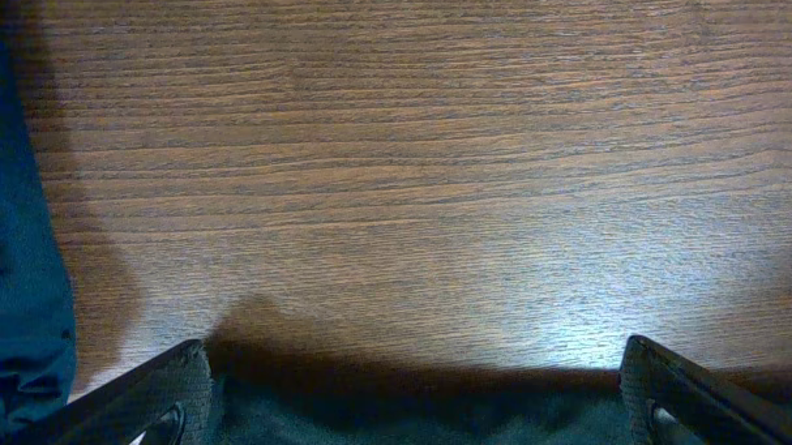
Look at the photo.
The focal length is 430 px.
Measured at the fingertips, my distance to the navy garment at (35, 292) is 14.2 cm.
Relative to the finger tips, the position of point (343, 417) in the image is lower.
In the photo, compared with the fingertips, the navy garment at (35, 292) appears higher.
